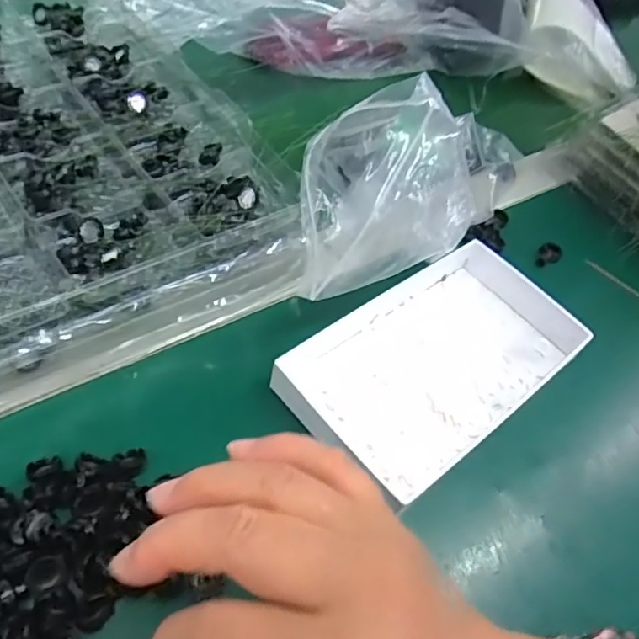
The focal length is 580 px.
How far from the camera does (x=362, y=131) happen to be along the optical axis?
0.323m

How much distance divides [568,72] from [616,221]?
0.181m

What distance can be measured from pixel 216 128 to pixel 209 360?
0.162 metres

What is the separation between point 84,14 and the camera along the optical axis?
18.10 inches

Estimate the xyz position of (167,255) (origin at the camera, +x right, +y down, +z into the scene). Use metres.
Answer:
(-0.086, -0.036, 0.326)

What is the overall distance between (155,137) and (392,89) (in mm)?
154

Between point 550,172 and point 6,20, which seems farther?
point 550,172

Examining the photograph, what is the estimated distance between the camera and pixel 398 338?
360 mm

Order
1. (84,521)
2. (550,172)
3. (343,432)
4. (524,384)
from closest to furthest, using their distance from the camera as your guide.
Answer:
(84,521) < (343,432) < (524,384) < (550,172)

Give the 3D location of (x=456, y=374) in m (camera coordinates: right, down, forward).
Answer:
(0.084, 0.034, 0.355)

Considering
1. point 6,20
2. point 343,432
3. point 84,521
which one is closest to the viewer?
point 84,521

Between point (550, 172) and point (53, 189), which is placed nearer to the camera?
point (53, 189)

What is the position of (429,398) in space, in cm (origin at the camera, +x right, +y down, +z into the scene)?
(6.5, 4.6, 33.9)

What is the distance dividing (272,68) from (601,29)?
13.55 inches

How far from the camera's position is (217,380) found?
1.072ft

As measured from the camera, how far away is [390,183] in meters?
0.313

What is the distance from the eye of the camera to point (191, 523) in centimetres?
16.6

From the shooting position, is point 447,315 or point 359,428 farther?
point 447,315

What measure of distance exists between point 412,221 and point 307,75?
0.979 feet

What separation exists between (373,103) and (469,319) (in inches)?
5.98

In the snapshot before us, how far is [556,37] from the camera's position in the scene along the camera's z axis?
1.856ft

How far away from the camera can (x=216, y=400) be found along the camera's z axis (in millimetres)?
318

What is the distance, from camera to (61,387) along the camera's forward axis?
306 millimetres
